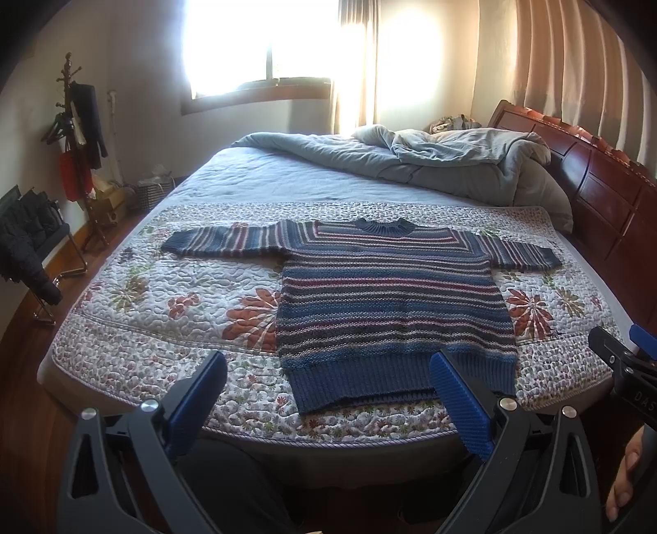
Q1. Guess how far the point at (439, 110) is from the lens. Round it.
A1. In this image, the depth of the point at (439, 110) is roughly 6 feet.

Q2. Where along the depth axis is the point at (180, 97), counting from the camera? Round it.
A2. The point at (180, 97) sits 5 feet from the camera.

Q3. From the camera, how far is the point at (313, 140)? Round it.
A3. Relative to the camera, the point at (313, 140) sits at a depth of 4 feet.

